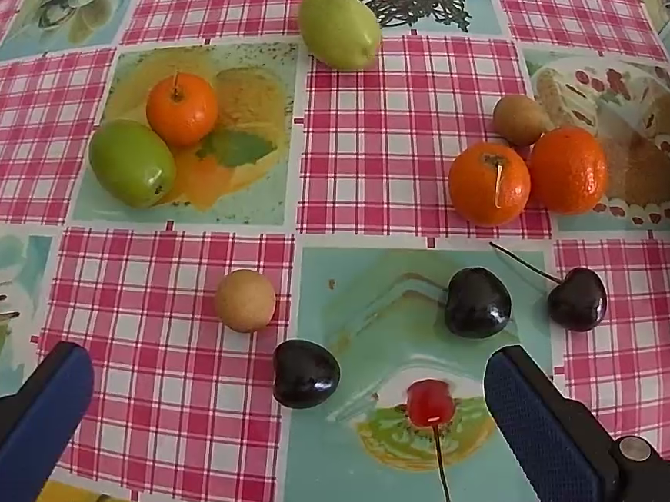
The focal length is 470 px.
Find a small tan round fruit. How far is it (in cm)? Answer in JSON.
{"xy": [247, 299], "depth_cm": 18.4}
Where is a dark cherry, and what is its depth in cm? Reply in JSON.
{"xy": [305, 374], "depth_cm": 17.0}
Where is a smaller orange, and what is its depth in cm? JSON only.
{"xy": [181, 109], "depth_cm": 22.1}
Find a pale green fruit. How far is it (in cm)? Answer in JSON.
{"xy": [339, 30], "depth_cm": 22.5}
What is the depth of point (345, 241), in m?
0.210
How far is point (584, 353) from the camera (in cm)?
17.3
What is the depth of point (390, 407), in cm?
17.7
